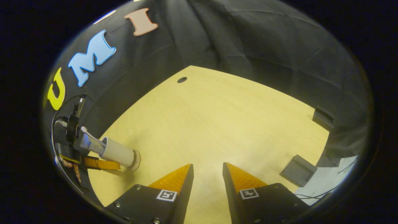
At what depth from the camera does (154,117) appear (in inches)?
16.03

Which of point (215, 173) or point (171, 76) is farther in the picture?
point (171, 76)

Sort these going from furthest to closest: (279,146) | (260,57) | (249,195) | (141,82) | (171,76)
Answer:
(171,76) → (141,82) → (260,57) → (279,146) → (249,195)

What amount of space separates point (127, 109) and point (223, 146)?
62.1cm

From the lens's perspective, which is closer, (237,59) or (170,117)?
(170,117)

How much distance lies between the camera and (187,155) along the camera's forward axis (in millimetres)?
250

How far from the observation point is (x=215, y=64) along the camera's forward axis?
2.546 feet

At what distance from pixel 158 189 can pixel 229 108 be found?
0.922 ft

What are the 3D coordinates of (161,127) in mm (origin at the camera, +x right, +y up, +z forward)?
(-127, -59, 352)

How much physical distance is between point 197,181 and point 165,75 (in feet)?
2.21

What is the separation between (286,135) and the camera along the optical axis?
0.18 metres

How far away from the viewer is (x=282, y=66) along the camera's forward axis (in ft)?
1.21

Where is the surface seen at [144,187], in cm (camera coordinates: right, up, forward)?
(-5.1, -7.5, 6.6)

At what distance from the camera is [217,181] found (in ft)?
0.59

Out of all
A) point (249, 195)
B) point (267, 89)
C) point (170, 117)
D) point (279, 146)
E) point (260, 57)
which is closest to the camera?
point (249, 195)

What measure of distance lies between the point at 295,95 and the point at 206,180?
0.60 m

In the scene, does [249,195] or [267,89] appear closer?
[249,195]

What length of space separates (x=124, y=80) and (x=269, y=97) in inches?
28.75

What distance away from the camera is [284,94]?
0.851 ft

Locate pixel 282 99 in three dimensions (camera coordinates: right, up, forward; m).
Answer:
(0.247, 0.047, 0.251)

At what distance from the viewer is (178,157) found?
25.4cm

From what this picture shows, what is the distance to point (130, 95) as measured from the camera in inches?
23.22

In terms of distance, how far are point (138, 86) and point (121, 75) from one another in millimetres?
150
